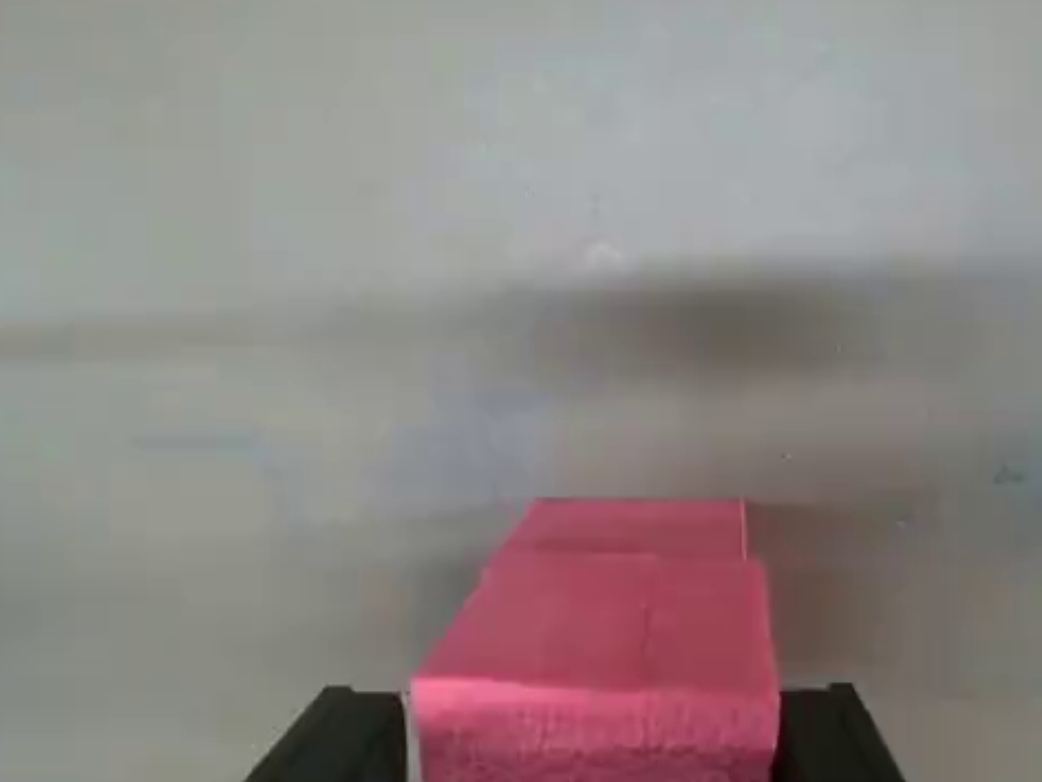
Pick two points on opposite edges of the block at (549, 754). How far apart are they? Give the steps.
True size ≈ 5.1 cm
Opposite edges: (420, 754), (771, 754)
Size in pixels = 771 - 420 = 351 px
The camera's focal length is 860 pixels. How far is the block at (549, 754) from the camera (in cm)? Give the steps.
Distance from the camera = focal length * true size / size in pixels = 860 * 5.1 / 351 = 12.5 cm
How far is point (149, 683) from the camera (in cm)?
28.0
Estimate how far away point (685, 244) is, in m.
0.24
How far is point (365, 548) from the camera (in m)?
0.26
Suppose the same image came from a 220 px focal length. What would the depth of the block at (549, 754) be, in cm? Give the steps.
Distance from the camera = focal length * true size / size in pixels = 220 * 5.1 / 351 = 3.2 cm
